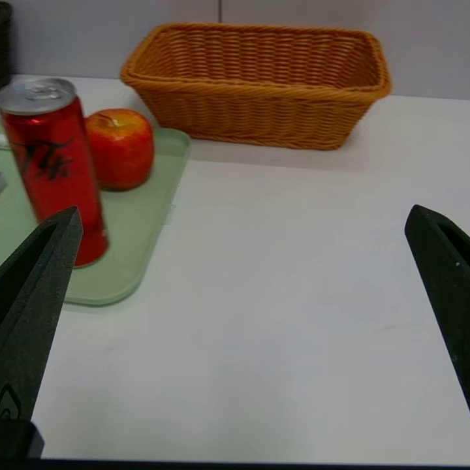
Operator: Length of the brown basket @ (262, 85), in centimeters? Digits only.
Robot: 27.2
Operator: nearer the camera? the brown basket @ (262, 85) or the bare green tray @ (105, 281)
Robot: bare green tray
